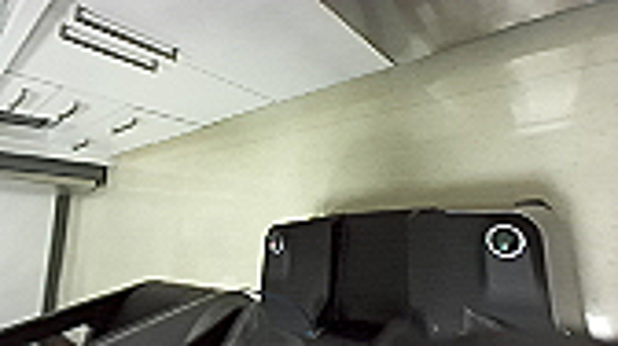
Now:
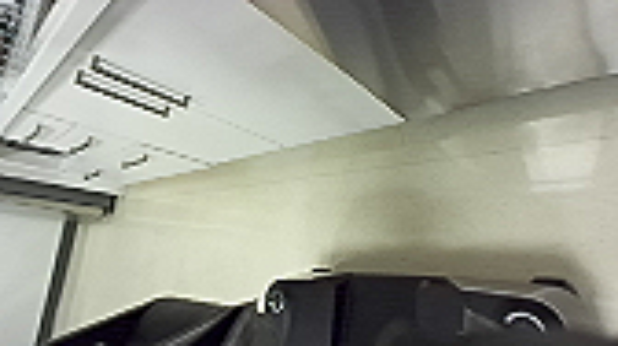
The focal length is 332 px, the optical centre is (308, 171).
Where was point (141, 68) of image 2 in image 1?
[128, 18]
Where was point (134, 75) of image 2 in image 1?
[122, 27]
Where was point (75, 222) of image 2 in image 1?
[67, 196]
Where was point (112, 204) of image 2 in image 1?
[104, 175]
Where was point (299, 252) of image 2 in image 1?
[295, 205]
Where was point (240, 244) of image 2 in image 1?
[237, 202]
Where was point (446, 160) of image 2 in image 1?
[434, 102]
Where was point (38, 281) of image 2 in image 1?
[38, 256]
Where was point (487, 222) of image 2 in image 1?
[473, 158]
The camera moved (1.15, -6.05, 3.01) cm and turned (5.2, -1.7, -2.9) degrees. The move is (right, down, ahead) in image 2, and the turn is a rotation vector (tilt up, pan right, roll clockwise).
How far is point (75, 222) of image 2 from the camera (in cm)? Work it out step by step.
Match in image 1: (67, 196)
Lens distortion: small
Without the rotation = (67, 196) rotated by (-5.2, 1.7, 2.9) degrees = (78, 214)
Parallax in y = 214 - 222 = -8 px, too small to triangulate
Depth by eye ≈ 287.5 cm
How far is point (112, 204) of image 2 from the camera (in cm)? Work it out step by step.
Match in image 1: (104, 175)
Lens distortion: small
Without the rotation = (104, 175) rotated by (-5.2, 1.7, 2.9) degrees = (116, 195)
Parallax in y = 195 - 204 = -9 px, too small to triangulate
Depth by eye ≈ 244.2 cm
